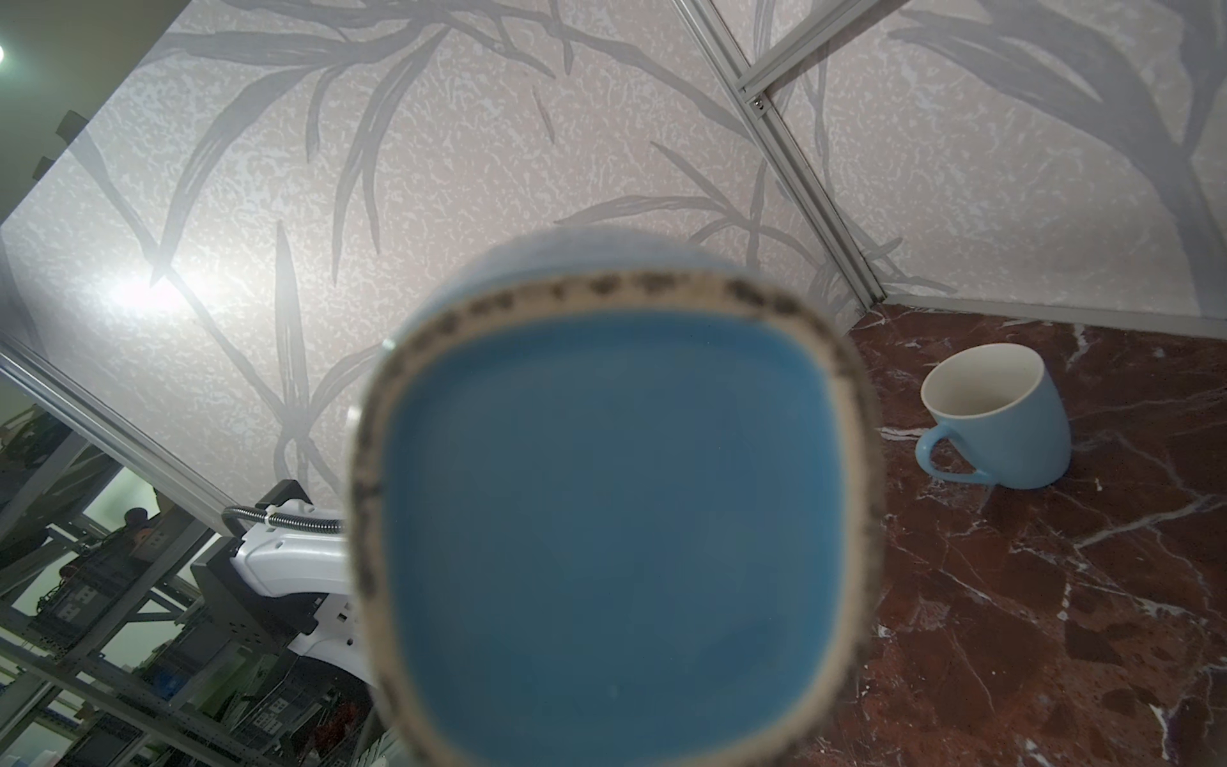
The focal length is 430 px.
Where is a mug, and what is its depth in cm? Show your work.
Position in the image: (1007, 454)
Opposite edges: (990, 484), (1003, 343)
Size in pixels = √((1003 − 990)² + (484 − 343)²) = 142 px
Real size ≈ 11.9 cm
Depth = focal length × real size ÷ size in pixels = 430 × 11.9 ÷ 142 = 36.0 cm
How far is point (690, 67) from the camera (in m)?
0.652
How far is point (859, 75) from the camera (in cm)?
51.0
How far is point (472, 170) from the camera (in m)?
0.642
